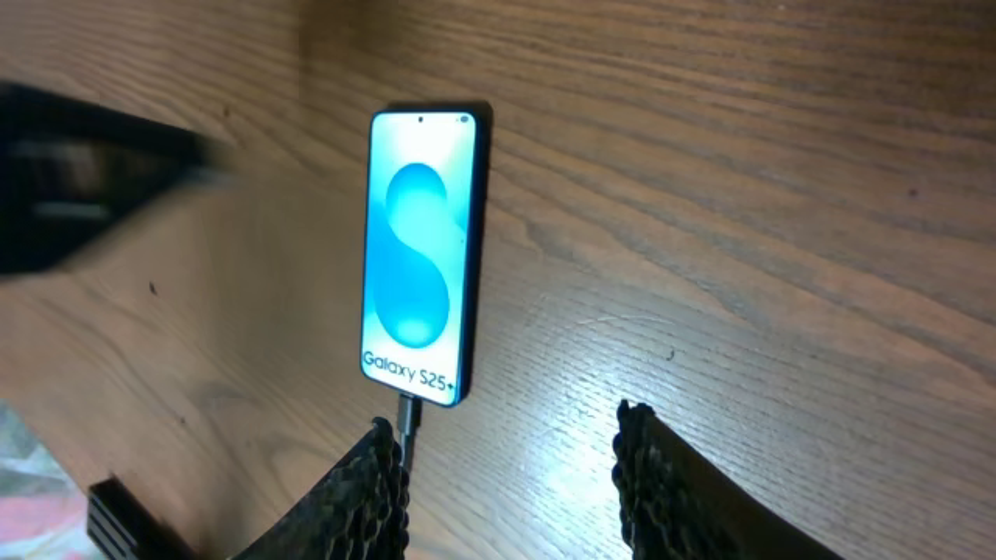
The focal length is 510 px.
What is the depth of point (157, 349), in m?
0.452
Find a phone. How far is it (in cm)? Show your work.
Position in the image: (430, 139)
Endpoints: (416, 396), (431, 105)
Span in pixels = √((431 − 416)² + (396 − 105)²) = 291 px
True span ≈ 15.9 cm
Depth = focal length × true span ÷ span in pixels = 510 × 15.9 ÷ 291 = 27.9 cm
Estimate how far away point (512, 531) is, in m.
0.272
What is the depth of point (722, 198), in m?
0.202
